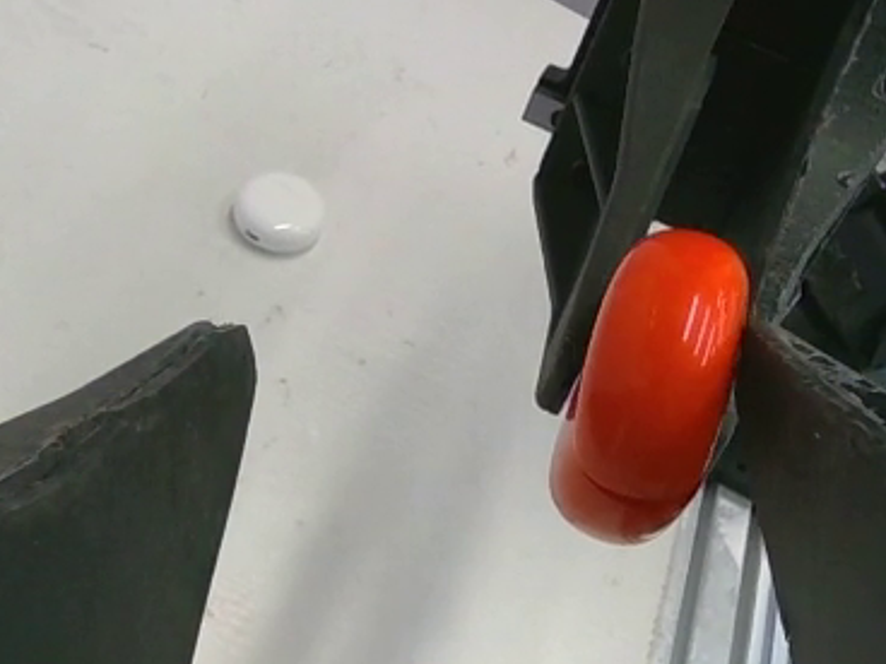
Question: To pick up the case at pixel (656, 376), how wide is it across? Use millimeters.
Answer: About 21 millimeters.

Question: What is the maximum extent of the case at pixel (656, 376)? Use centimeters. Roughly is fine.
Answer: close to 5 centimeters

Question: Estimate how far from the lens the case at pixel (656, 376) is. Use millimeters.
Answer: 131 millimeters, roughly.

